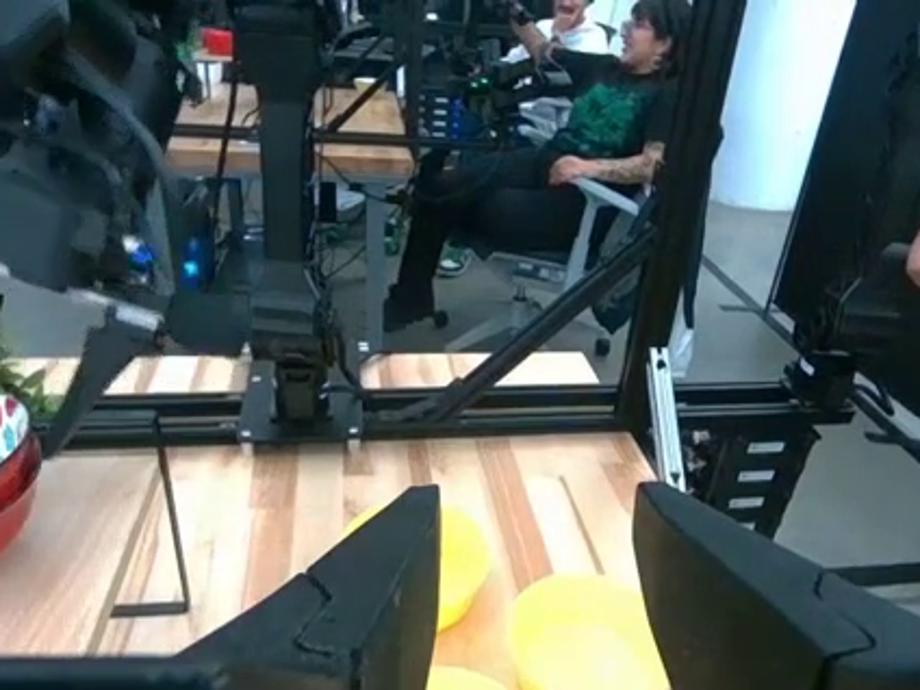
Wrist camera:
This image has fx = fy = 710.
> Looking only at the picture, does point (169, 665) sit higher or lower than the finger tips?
Lower
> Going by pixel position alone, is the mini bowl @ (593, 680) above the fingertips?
Nope
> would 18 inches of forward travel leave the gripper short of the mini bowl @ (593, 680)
Nope
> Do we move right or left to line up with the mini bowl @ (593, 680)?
Right
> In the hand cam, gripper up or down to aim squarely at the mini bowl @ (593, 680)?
Down
